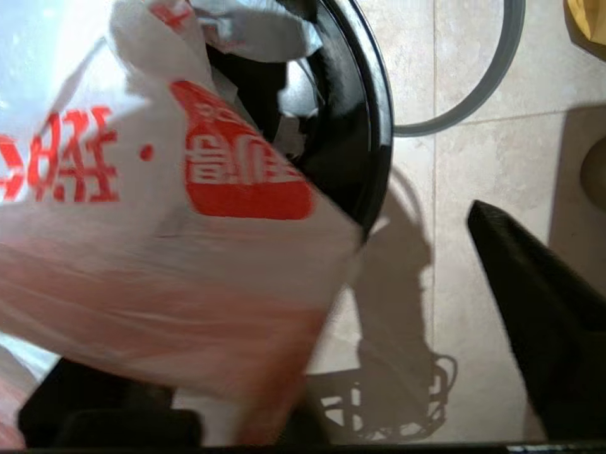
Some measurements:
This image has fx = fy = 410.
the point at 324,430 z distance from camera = 687 millimeters
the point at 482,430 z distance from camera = 728 millimeters
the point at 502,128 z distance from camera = 528 millimeters
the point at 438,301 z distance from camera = 617 millimeters
